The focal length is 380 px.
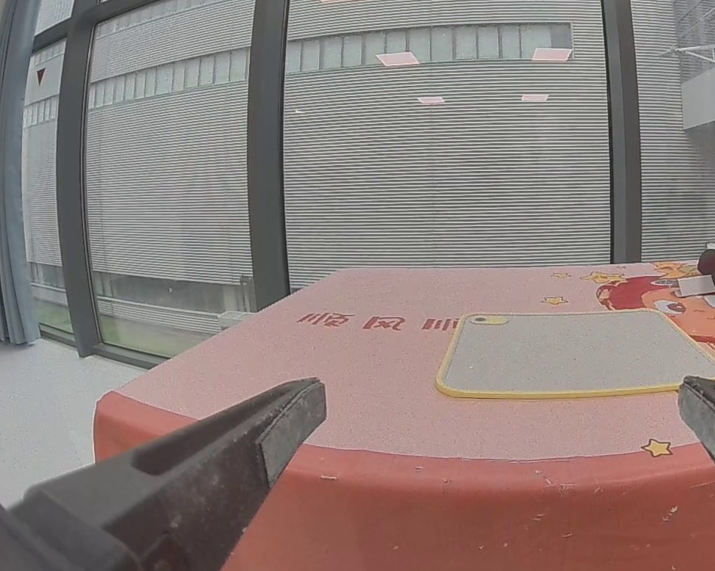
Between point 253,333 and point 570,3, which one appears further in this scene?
point 570,3

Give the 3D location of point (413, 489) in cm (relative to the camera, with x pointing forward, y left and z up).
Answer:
(23.0, -2.7, -12.6)

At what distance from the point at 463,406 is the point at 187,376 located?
0.268 meters

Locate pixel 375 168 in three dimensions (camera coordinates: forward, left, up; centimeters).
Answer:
(155.7, -6.0, 47.7)

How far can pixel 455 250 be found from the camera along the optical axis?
1.528 meters

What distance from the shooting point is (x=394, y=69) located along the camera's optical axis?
1421 mm

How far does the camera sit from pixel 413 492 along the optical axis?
23.0 cm

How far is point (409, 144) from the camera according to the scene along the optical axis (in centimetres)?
148.2

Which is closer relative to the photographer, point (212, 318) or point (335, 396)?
point (335, 396)

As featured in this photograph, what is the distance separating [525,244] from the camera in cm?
142.3

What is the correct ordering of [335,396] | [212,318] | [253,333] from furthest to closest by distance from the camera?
[212,318] > [253,333] > [335,396]

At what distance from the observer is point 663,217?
115.8 centimetres

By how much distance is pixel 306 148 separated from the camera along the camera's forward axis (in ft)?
5.384

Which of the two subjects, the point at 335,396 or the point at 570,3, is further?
the point at 570,3

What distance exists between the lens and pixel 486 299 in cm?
56.4

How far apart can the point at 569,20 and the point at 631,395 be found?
60.53 inches

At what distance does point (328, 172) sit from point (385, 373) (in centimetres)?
138.1

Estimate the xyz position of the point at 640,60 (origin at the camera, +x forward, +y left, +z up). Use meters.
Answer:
(1.022, -1.047, 0.849)

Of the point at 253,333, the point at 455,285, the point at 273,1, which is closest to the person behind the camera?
the point at 253,333

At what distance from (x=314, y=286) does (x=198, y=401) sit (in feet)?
1.300

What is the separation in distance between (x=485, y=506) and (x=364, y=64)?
5.329 feet

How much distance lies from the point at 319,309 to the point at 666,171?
4.588ft

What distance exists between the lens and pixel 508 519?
211 millimetres
